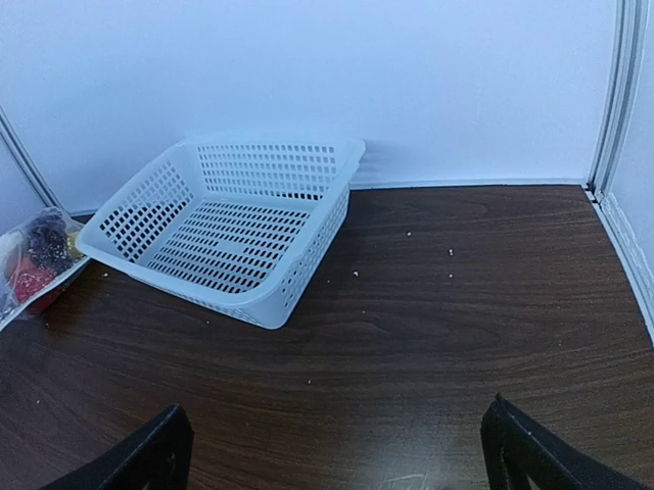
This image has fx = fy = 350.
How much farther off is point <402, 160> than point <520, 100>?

10.3cm

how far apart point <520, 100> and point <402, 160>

19.5cm

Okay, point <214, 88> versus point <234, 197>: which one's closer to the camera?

Point <214, 88>

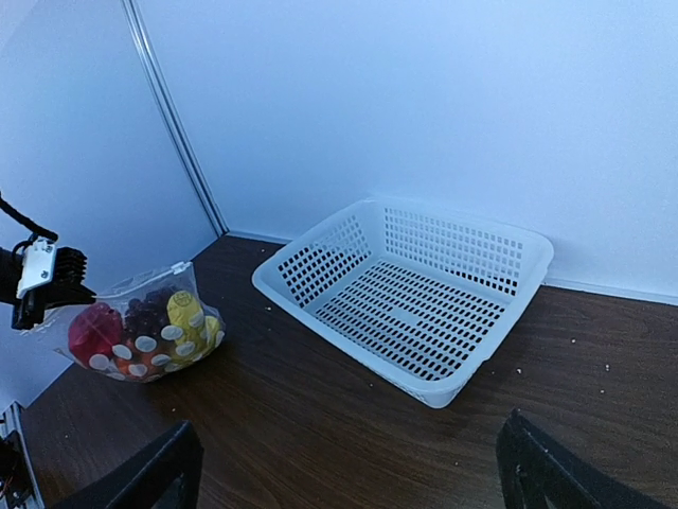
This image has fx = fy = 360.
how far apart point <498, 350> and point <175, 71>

86.2cm

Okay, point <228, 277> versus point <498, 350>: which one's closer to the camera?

Point <498, 350>

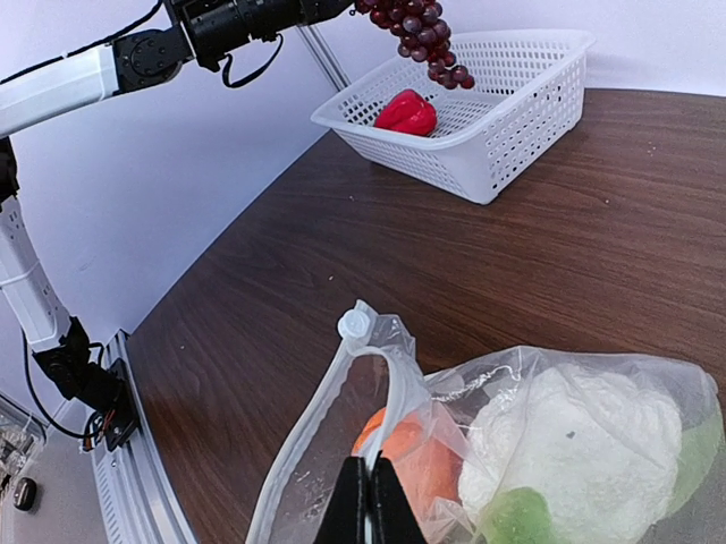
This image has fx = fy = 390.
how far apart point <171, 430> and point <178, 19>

44.0cm

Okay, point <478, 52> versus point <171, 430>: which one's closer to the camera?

Point <171, 430>

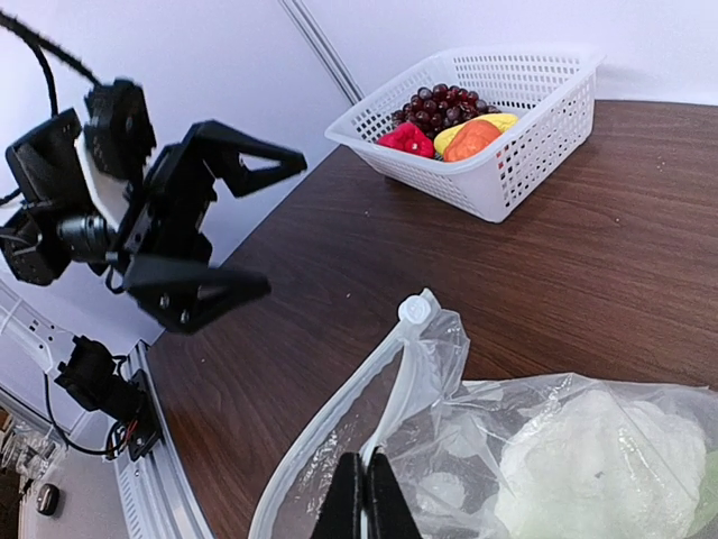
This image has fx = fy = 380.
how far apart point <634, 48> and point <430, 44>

36.1cm

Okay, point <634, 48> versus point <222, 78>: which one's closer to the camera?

Point <634, 48>

